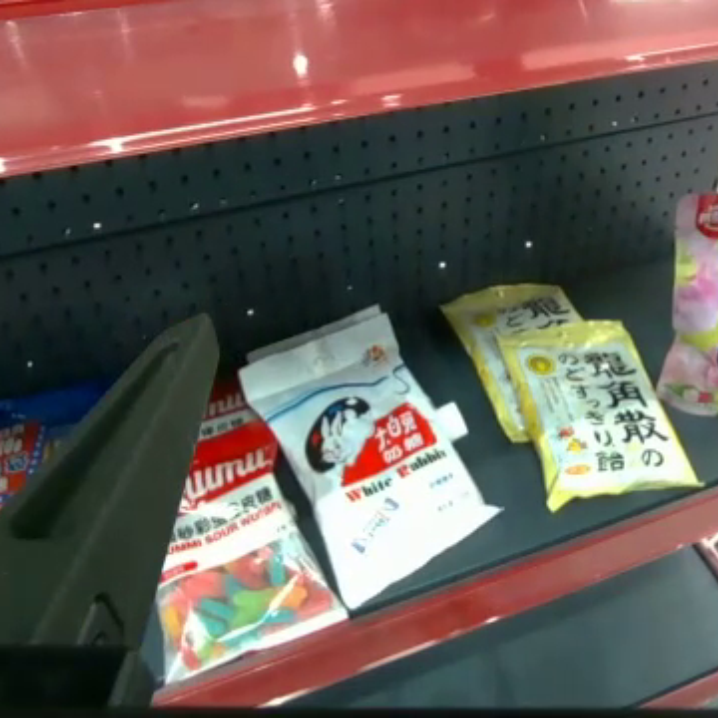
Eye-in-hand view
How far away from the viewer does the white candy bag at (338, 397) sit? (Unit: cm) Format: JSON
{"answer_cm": 54.8}
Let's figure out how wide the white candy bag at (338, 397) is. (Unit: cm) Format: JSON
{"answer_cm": 12.0}
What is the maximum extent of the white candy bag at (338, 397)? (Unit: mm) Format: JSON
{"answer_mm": 213}
